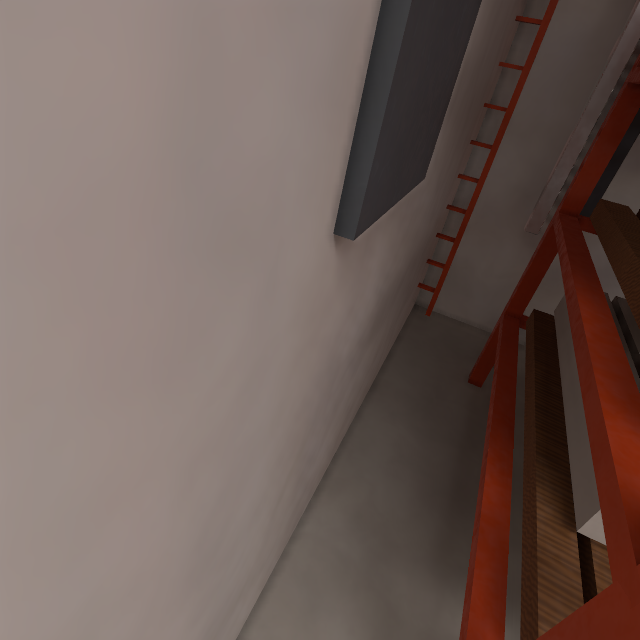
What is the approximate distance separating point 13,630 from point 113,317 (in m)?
0.282

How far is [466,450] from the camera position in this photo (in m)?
2.447

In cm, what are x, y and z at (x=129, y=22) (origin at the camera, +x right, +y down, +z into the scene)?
(-10.8, -16.9, 22.6)

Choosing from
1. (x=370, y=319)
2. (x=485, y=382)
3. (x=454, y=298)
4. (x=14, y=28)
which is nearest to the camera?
(x=14, y=28)

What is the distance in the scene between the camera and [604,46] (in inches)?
96.84

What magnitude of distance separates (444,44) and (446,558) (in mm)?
2036

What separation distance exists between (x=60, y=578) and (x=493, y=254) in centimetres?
347.1

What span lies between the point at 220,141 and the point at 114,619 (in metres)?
0.576

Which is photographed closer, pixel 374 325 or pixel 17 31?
pixel 17 31

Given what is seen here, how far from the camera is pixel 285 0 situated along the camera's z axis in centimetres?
34.4

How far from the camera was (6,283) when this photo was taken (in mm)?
219

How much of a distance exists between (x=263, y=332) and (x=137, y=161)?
346 millimetres

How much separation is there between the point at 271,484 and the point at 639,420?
0.863 m

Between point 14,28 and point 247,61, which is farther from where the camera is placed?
point 247,61

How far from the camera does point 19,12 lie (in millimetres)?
178

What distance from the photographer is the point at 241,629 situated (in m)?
1.527

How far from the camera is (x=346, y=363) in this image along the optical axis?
140.6 cm

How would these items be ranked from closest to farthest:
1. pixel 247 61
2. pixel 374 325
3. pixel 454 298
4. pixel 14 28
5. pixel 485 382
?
pixel 14 28 < pixel 247 61 < pixel 374 325 < pixel 485 382 < pixel 454 298

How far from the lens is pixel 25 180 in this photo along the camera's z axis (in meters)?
0.208

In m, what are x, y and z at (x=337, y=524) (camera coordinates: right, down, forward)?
(0.085, 0.990, 1.928)

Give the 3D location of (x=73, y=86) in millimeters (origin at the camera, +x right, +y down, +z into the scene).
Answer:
(-131, -124, 212)

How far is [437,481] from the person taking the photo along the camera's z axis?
2.228 metres

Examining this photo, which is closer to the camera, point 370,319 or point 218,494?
point 218,494
